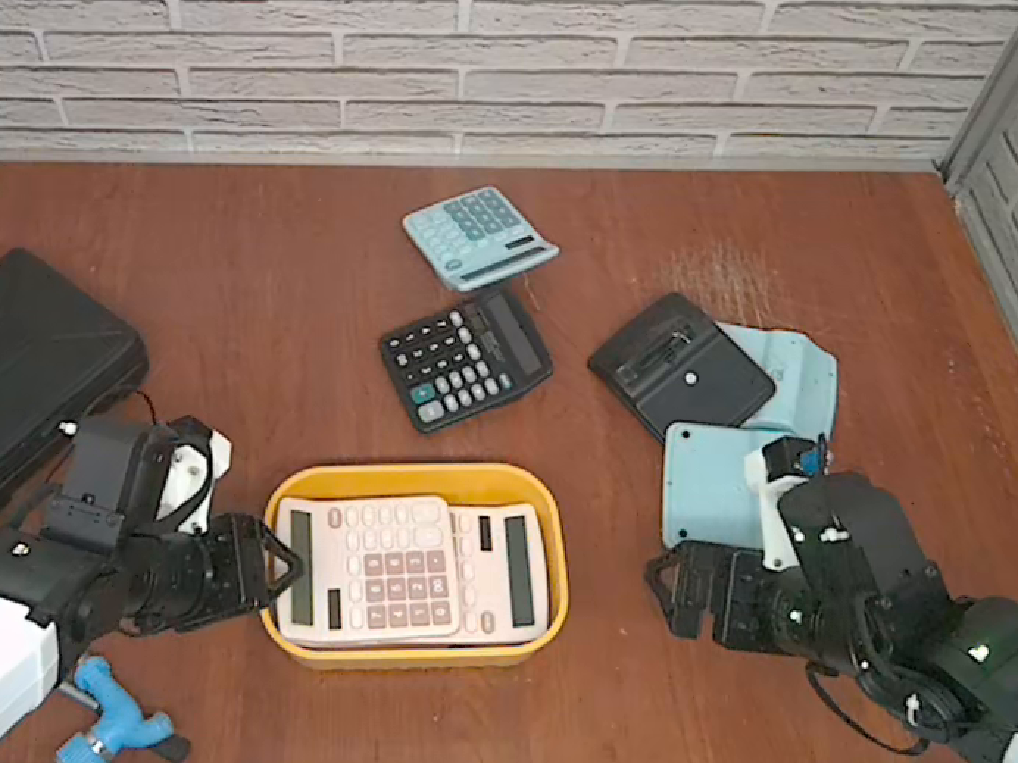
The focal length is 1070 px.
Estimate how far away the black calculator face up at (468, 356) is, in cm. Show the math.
Physical size ≈ 14.6 cm
Opposite edges: (401, 389), (534, 323)
Size in the image = √((534 − 401)² + (389 − 323)²) = 148 px
Depth = focal length × physical size / size in the image = 1070 × 14.6 / 148 = 105.6 cm
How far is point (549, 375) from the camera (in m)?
1.013
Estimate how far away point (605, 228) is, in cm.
118.0
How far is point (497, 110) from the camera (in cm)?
122.0
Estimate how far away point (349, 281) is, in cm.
112.4
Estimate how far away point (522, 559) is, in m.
0.892
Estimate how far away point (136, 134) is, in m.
1.243
